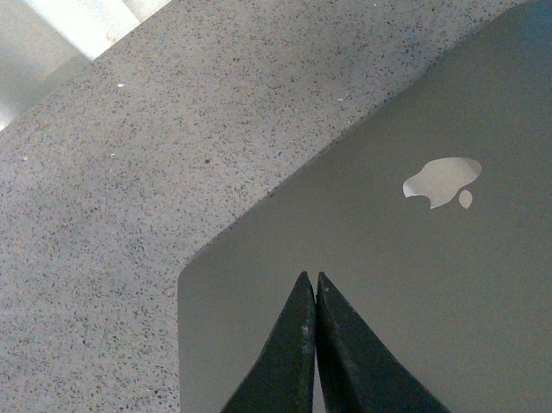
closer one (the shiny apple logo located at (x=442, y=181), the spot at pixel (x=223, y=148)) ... The shiny apple logo located at (x=442, y=181)
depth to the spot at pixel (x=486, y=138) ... 228 millimetres
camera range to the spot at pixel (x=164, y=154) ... 286 millimetres
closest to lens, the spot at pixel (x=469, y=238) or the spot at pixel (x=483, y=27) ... The spot at pixel (x=469, y=238)
